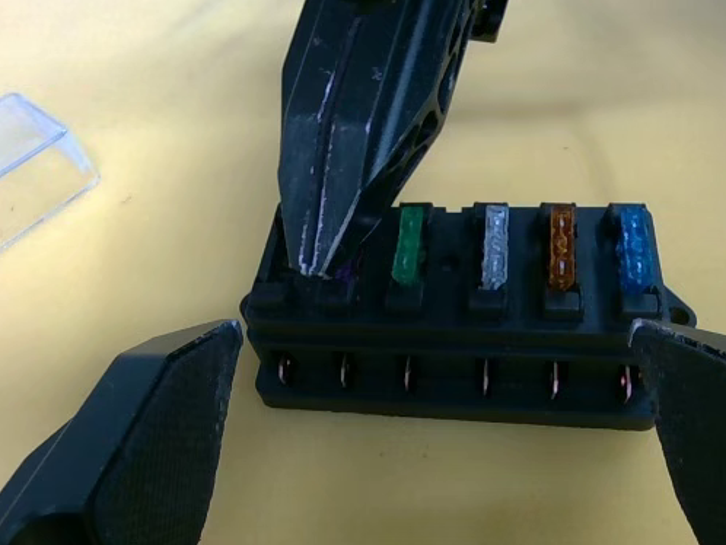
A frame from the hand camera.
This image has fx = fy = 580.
Pixel (147, 391) from pixel (375, 104), distance? Measure in cm.
5.8
What's the camera's distance to pixel (375, 104)? Measure in cm.
9.7
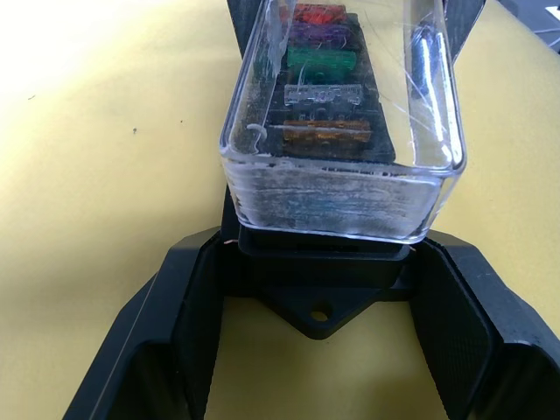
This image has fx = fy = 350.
Pixel (105, 123) from pixel (174, 252), distance? Measure in cm.
9.2
What's the camera's distance to pixel (318, 281)? Measure in cm.
8.2
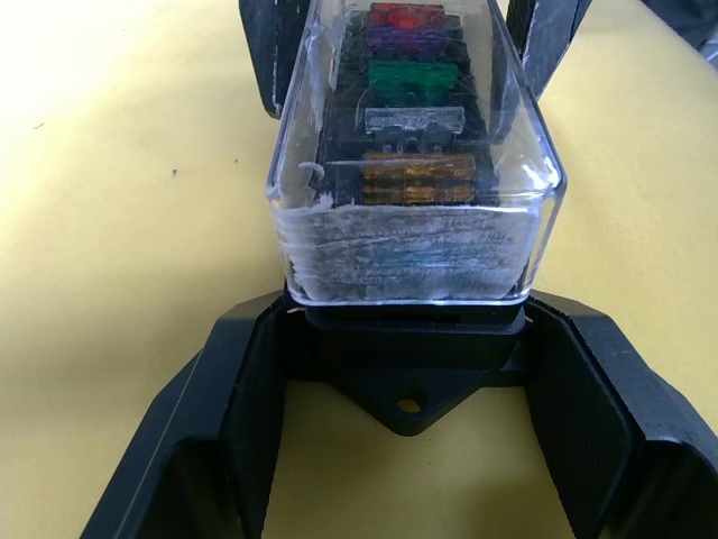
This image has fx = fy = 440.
The cover seen at (324, 168) from the fuses seen at (413, 80), distance? Measure in cm.
3.0
What's the camera's distance to pixel (384, 267)? Measure in cm.
6.8
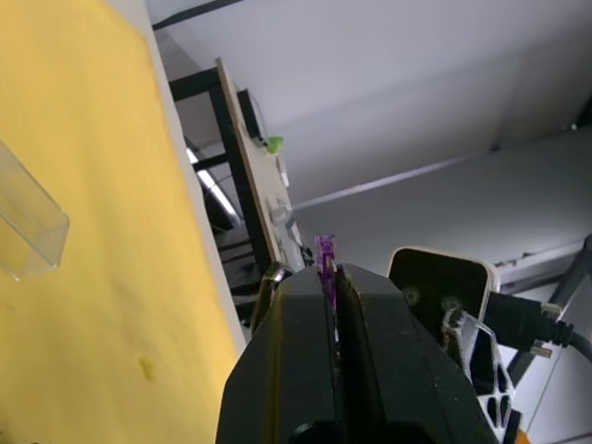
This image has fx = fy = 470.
Pixel (123, 26) from pixel (29, 436), distance? Measure in cm.
48.8
What's the camera's distance to pixel (181, 342)? Measure in cm.
41.4
